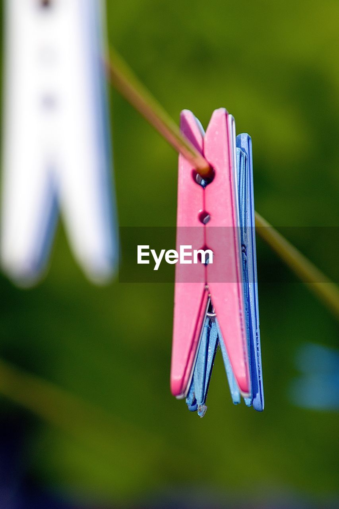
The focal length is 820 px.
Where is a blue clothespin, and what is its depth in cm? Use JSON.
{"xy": [249, 303], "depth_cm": 20.7}
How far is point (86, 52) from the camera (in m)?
0.156
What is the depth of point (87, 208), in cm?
14.9
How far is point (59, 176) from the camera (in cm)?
15.5
